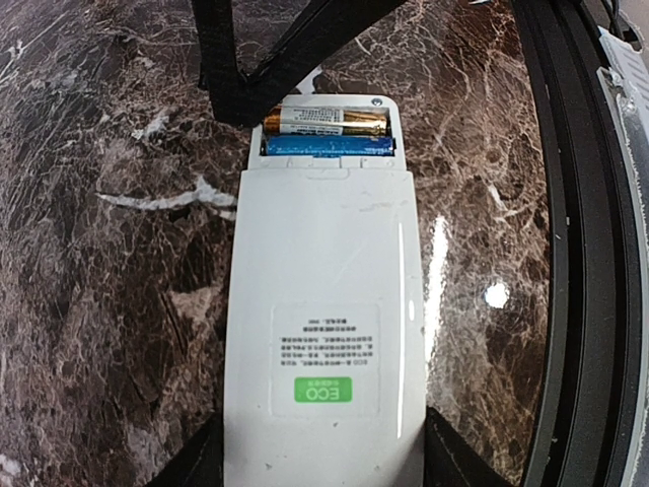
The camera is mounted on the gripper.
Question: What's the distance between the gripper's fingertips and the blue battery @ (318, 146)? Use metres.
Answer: 0.088 metres

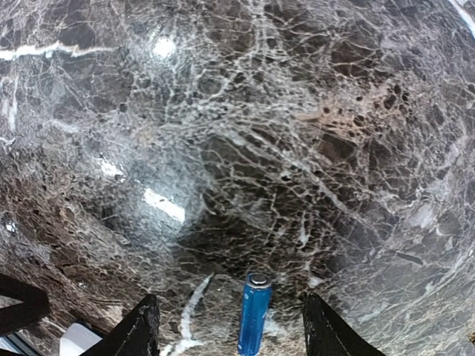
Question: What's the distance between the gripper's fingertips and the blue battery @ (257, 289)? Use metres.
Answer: 0.015 metres

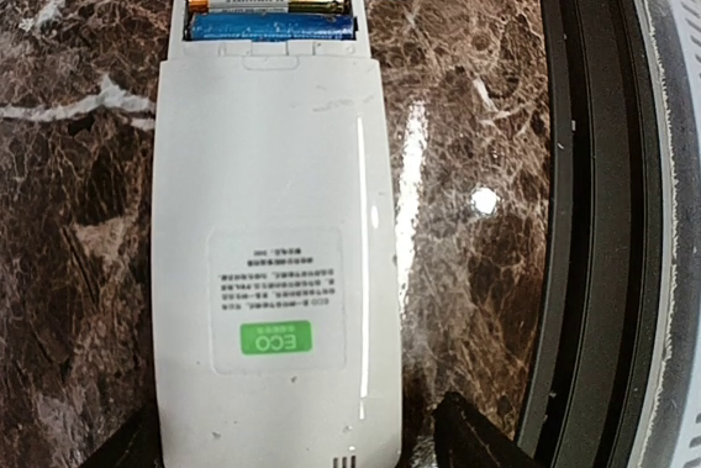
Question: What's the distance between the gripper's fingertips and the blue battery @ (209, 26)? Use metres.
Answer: 0.101 metres

